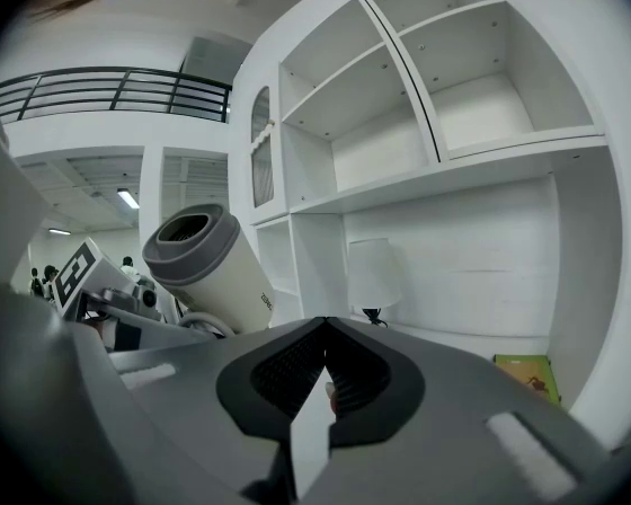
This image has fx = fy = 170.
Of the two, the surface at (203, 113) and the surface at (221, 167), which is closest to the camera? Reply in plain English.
the surface at (203, 113)
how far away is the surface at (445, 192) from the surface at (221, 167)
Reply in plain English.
That's roughly 2886mm.
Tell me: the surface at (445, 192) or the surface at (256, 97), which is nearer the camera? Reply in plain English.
The nearer one is the surface at (445, 192).
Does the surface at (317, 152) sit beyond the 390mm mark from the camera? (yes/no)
Yes
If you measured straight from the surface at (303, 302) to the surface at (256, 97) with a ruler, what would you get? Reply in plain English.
approx 882mm
